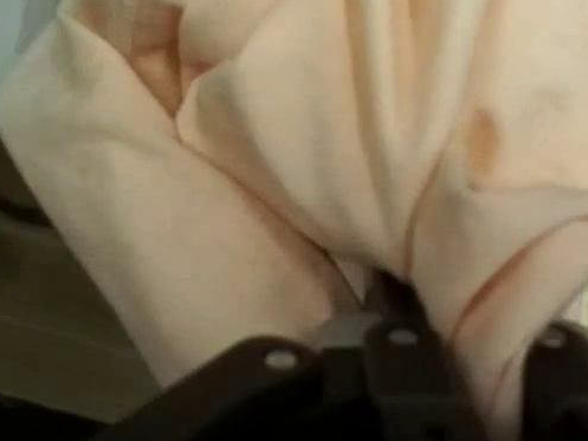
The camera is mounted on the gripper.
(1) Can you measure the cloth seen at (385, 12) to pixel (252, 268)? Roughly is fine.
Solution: approximately 49 mm
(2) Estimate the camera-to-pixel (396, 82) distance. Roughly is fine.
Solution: approximately 137 mm
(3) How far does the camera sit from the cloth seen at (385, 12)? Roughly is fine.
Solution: approximately 136 mm
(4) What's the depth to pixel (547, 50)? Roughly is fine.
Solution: approximately 137 mm
